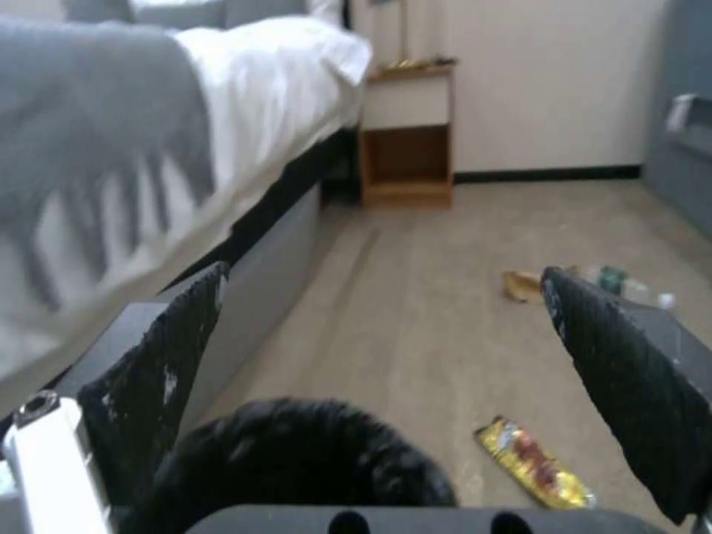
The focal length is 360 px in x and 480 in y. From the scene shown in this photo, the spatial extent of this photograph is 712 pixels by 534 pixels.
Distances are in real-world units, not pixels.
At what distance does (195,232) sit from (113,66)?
200 millimetres

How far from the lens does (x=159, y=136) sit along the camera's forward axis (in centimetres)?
52.3

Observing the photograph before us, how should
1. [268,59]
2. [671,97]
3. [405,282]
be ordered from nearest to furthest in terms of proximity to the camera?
[268,59] → [405,282] → [671,97]

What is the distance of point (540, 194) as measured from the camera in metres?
1.56

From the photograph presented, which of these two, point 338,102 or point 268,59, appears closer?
point 268,59

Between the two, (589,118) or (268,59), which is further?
(589,118)

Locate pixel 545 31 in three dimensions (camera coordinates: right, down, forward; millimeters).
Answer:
(803, -763, 1531)

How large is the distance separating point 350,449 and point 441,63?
161.1cm

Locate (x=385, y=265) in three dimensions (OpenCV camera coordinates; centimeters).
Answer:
(9.1, -0.9, 119.4)

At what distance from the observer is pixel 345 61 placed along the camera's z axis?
1.24 meters

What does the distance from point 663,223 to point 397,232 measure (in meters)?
0.91

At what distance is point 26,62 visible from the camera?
0.38 metres

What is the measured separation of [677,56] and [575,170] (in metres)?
0.45

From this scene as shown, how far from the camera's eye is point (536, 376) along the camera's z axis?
0.74 meters

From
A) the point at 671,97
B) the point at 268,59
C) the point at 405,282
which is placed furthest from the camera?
the point at 671,97

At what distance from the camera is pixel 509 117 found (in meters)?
1.66

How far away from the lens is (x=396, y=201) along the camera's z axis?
161.6 cm

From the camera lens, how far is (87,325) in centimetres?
42.2

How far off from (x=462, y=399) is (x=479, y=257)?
0.54m

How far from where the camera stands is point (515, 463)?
0.58 meters

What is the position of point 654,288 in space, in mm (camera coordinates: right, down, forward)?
(779, 39, 936)

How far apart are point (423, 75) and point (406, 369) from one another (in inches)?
38.22

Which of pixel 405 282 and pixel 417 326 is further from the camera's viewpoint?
pixel 405 282
